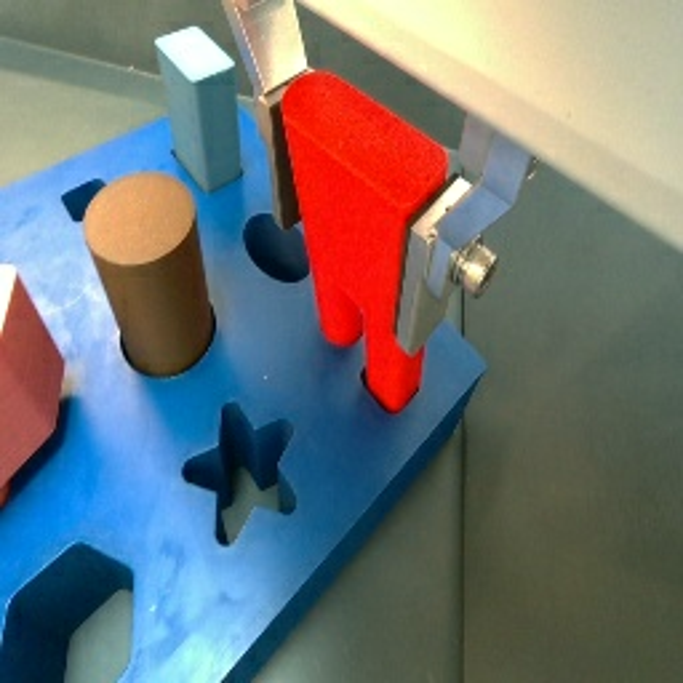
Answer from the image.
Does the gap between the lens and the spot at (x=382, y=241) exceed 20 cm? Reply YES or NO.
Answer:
NO
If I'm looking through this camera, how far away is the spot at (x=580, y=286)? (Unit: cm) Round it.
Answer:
The camera is 22 cm from the spot at (x=580, y=286).
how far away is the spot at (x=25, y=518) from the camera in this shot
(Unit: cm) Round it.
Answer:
I'd estimate 15 cm.
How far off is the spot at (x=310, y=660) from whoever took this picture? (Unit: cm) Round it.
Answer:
18 cm.
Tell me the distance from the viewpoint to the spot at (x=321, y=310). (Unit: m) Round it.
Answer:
Estimated at 0.18 m.
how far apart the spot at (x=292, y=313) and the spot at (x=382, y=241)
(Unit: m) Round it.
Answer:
That's roughly 0.10 m.
